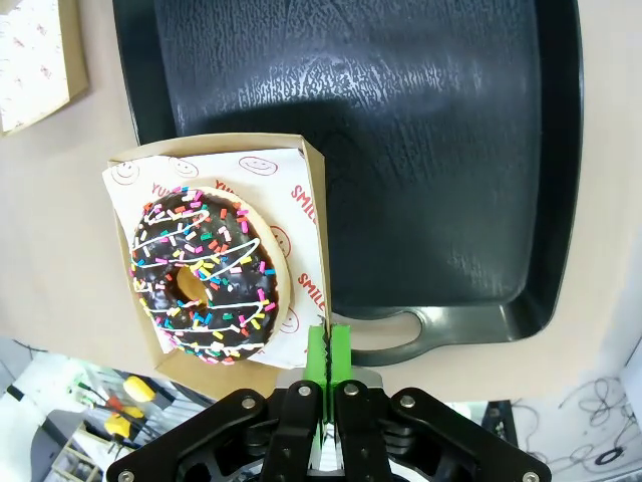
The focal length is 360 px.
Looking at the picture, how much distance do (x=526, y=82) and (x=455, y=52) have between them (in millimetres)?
48

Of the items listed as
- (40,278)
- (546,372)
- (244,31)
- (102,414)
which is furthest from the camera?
(102,414)

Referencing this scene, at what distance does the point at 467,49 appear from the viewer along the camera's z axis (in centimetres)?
18.2

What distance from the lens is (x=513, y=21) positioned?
168 millimetres

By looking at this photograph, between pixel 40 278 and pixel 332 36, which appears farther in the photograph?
pixel 40 278

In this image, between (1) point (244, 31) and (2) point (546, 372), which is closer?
(1) point (244, 31)

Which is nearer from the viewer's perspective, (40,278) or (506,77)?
(506,77)

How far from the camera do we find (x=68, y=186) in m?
0.287

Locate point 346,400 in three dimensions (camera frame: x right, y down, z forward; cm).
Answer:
(0.6, 4.2, 9.6)

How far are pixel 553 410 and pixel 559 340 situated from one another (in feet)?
5.566

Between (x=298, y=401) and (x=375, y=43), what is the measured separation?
0.633 ft

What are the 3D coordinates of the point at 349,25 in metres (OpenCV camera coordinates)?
(0.014, -0.133, 0.188)

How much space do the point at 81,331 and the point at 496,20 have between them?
538mm

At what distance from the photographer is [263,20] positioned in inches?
7.61

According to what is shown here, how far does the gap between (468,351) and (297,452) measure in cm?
25.8

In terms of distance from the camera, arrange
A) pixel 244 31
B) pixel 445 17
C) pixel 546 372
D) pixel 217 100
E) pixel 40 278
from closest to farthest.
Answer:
pixel 445 17 < pixel 244 31 < pixel 217 100 < pixel 546 372 < pixel 40 278

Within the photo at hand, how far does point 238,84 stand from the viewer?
0.708ft

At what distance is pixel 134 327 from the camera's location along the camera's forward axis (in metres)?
0.361

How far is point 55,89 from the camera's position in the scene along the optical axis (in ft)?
0.762

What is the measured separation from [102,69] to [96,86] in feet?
0.052

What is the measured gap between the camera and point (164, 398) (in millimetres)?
659

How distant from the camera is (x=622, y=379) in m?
1.289

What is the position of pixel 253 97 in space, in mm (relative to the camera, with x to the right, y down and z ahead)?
(-47, -98, 219)
